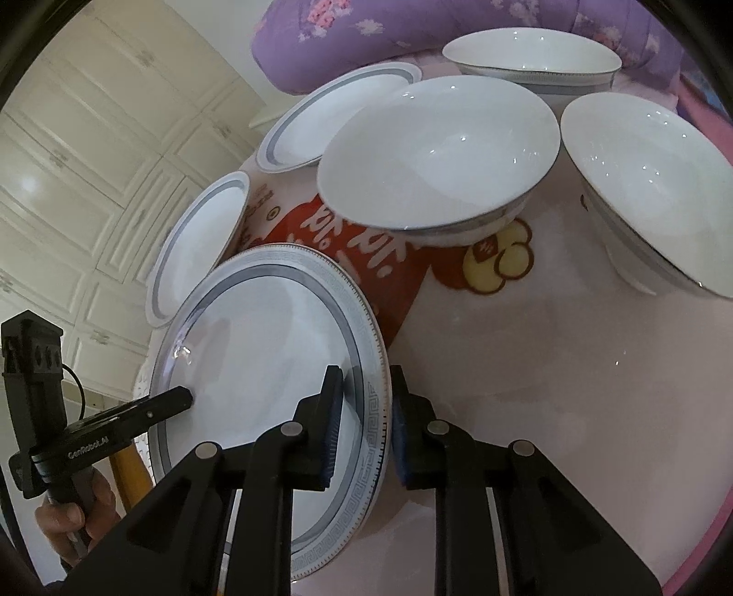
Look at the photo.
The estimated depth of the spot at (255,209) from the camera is 27 centimetres.
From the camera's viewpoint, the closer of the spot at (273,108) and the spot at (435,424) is the spot at (435,424).
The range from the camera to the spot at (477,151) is 13 centimetres.
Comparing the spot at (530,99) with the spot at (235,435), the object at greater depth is the spot at (235,435).
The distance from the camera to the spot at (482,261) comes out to 14 centimetres.
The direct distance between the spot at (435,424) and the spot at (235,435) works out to 13 centimetres.
